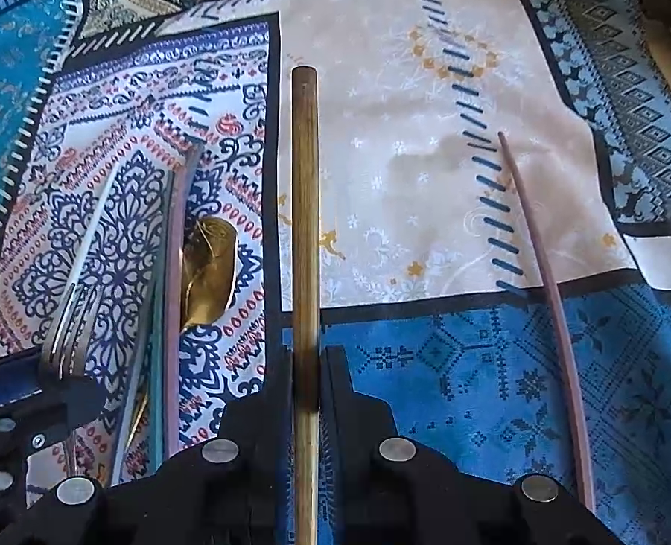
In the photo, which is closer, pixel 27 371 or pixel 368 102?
pixel 27 371

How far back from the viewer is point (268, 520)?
0.067 m

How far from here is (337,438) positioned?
0.282 feet

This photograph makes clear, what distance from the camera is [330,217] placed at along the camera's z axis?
206mm

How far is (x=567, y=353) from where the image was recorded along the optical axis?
0.558 feet

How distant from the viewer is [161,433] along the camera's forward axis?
0.586 ft

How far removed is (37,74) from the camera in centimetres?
27.5

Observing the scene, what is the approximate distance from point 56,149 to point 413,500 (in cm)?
28.1

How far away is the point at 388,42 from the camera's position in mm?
241

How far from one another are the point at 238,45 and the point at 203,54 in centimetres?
2.3

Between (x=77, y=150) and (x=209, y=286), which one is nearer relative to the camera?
(x=209, y=286)

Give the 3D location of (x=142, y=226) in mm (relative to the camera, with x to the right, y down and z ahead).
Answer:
(-97, -23, 218)

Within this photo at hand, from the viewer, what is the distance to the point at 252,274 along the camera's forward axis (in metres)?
0.200

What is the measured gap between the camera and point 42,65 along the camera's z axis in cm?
27.8

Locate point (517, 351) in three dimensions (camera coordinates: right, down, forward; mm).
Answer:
(76, 33, 179)

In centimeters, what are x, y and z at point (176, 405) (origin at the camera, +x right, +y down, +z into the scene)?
(-6.7, 5.8, 18.3)

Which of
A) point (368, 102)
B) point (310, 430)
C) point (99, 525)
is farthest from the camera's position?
point (368, 102)

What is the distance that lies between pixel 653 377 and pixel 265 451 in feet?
0.540

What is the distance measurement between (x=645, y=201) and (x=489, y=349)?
111 millimetres

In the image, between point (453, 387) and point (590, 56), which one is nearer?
point (453, 387)

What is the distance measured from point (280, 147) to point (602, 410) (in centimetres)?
19.5

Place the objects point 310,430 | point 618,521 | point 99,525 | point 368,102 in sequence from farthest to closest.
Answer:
point 368,102
point 618,521
point 310,430
point 99,525

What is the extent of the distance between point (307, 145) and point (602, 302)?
140 millimetres
